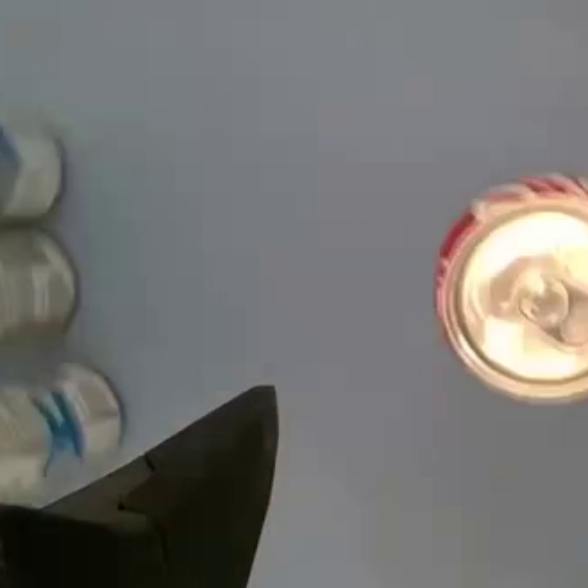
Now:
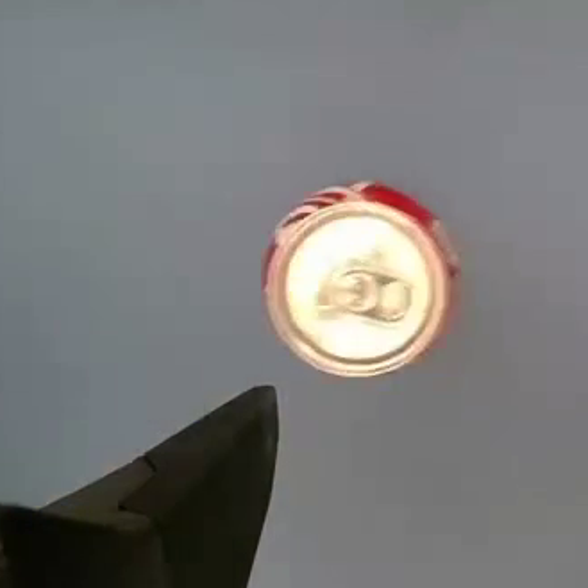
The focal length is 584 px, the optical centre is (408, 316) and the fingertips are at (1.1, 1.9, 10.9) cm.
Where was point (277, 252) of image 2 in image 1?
[471, 225]
